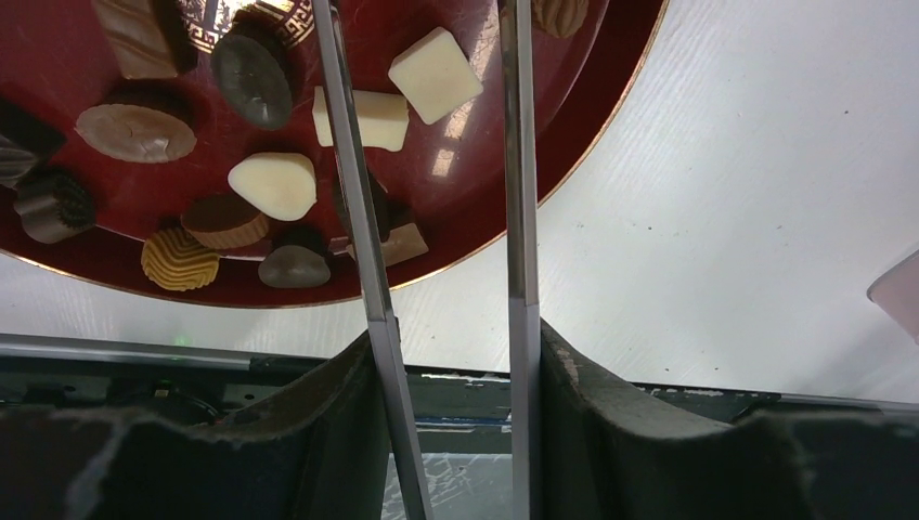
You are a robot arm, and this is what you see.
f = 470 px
I'd like to know the width of the chocolate seen at <250, 65>. In inches, please.
Roughly 1.0in.

Can you see whether the chocolate seen at <250, 65> or the red plate is farther from the camera?
The red plate is further away.

